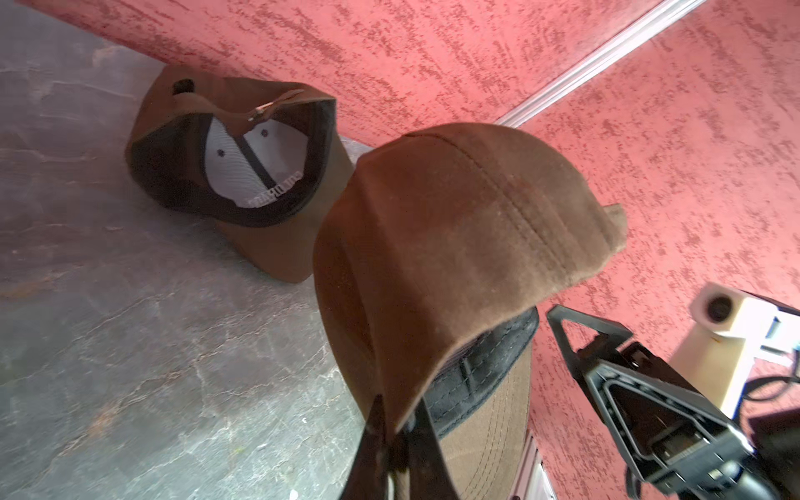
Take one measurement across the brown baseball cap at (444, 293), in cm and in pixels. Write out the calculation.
Actual size ≈ 9.5 cm
Opposite edges: (386, 422), (520, 131)
Apparent size = sqrt((520 - 386)^2 + (422 - 131)^2) = 320 px
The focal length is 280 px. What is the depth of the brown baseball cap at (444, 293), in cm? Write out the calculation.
Depth = focal length * actual size / apparent size = 280 * 9.5 / 320 = 8.3 cm
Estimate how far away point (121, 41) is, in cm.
31.4
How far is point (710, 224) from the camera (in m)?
0.56
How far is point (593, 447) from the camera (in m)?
0.67
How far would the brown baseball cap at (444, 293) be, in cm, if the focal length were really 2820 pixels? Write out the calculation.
Depth = focal length * actual size / apparent size = 2820 * 9.5 / 320 = 83.7 cm
